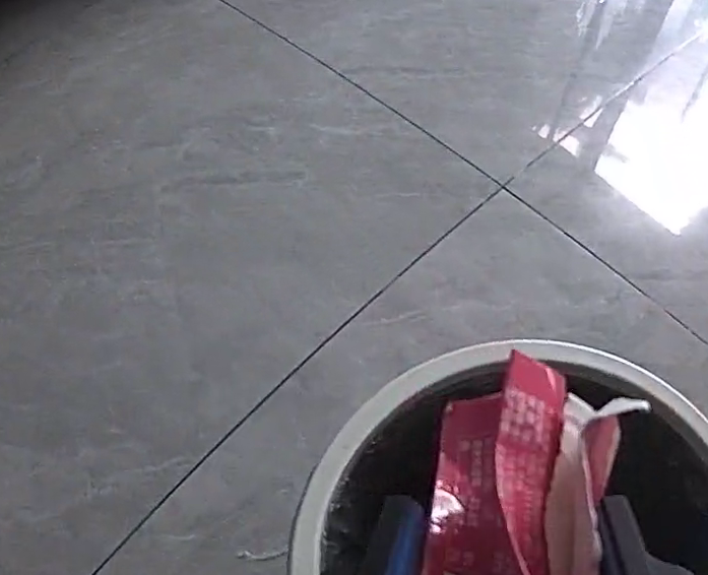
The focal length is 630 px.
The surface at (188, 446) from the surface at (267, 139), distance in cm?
38.6 cm

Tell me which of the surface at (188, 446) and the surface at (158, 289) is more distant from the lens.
the surface at (158, 289)

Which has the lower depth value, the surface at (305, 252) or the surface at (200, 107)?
the surface at (305, 252)

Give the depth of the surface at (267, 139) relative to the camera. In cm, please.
76.5 cm

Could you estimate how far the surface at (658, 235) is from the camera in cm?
69.1 cm

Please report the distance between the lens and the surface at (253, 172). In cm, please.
73.7 cm

